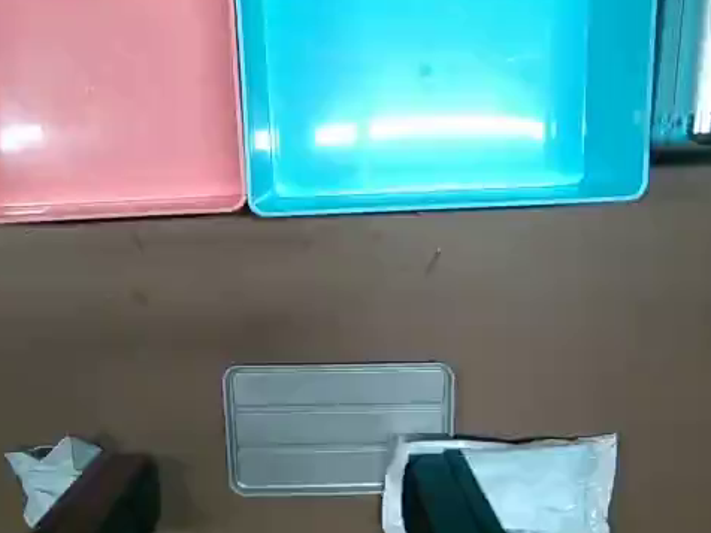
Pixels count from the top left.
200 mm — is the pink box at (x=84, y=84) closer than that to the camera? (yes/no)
no

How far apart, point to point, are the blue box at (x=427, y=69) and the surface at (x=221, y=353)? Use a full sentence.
As the crow flies, the blue box at (x=427, y=69) to the surface at (x=221, y=353) is 345 mm.

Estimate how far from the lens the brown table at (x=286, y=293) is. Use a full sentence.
Measured from the camera, the brown table at (x=286, y=293) is 582 mm away.

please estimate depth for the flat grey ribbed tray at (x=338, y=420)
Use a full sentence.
Looking through the camera, the flat grey ribbed tray at (x=338, y=420) is about 601 mm away.

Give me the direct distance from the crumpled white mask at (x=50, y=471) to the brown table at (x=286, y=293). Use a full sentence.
Taking depth into account, the crumpled white mask at (x=50, y=471) and the brown table at (x=286, y=293) are 317 mm apart.

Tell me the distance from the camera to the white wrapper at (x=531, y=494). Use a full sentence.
As far as I can tell, the white wrapper at (x=531, y=494) is 606 mm from the camera.

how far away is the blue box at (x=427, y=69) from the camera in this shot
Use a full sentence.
The blue box at (x=427, y=69) lies at roughly 553 mm from the camera.

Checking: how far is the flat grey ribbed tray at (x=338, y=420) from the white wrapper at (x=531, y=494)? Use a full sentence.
The distance from the flat grey ribbed tray at (x=338, y=420) to the white wrapper at (x=531, y=494) is 216 mm.

